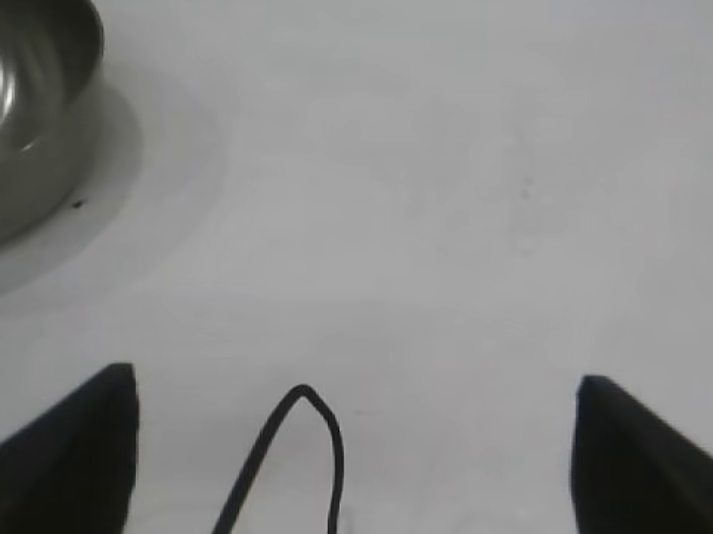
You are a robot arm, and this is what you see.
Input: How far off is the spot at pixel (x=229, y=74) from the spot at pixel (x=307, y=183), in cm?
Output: Roughly 12.4 centimeters
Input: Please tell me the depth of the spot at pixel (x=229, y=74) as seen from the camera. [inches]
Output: Roughly 20.4 inches
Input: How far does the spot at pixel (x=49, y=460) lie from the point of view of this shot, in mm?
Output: Roughly 89 millimeters
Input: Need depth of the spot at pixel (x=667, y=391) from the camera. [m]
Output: Roughly 0.354 meters
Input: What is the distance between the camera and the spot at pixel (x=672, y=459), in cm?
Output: Roughly 9.7 centimeters
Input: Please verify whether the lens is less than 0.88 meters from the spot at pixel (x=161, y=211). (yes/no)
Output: Yes
